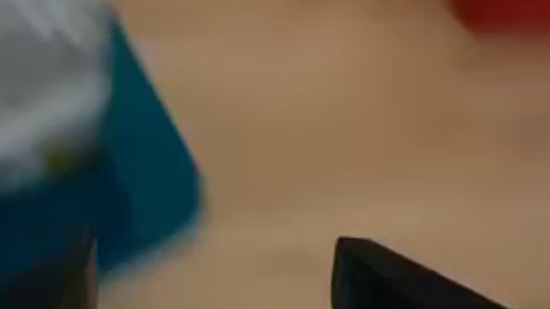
From where this photo was taken, how far away is point x=289, y=43? Answer: 30.5 centimeters
Between point x=289, y=43 and point x=447, y=246, what's the distance? Answer: 11.7 centimeters
Can you tell how far point x=88, y=303 is from the camera? Answer: 9.2 centimeters
Let me check the distance from point x=88, y=303 to point x=212, y=108. Answer: 19.7 centimeters
How far does the camera sit from point x=212, y=108? Answer: 28.5 centimeters
Tell me if point x=366, y=198 is beyond 73 centimeters from the camera. Answer: no
What's the depth of point x=548, y=277 in this frame? Answer: 33.3 centimeters
Can you measure point x=386, y=188 to point x=548, y=277? Answer: 9.2 centimeters
